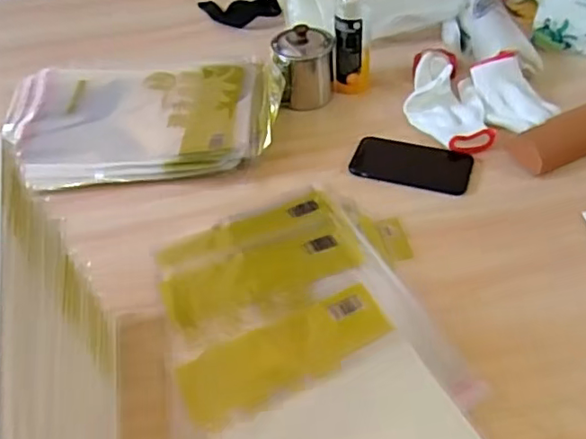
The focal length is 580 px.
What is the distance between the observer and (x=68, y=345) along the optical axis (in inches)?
17.79

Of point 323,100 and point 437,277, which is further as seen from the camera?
point 323,100

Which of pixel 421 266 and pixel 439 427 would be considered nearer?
pixel 439 427

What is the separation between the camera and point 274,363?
0.57 m

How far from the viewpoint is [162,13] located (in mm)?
1091

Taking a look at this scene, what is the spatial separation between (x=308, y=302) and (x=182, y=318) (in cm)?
13.1

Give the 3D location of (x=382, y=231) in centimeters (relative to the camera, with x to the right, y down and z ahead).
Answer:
(10.4, 1.4, 67.5)

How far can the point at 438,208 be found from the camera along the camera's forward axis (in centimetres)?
69.5

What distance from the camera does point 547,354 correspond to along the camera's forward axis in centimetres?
55.6

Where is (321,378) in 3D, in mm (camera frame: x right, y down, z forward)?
(27, 154, 563)

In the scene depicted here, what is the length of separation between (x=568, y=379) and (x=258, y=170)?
42.3cm

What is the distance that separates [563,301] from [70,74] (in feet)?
2.50

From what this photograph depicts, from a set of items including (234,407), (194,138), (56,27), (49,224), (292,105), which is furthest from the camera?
(56,27)

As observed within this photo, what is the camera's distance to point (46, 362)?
0.39 metres

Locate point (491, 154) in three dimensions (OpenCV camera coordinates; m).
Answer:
(0.254, -0.083, 0.745)

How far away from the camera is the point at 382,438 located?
518 mm

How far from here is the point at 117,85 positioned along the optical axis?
2.953 ft

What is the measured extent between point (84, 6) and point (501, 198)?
32.69 inches

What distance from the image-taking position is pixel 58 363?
1.391 ft

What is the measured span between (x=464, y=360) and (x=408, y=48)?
580 mm

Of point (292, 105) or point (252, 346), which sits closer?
point (252, 346)

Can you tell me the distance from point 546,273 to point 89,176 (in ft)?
1.81

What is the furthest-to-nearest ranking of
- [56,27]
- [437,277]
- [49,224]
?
[56,27] → [437,277] → [49,224]
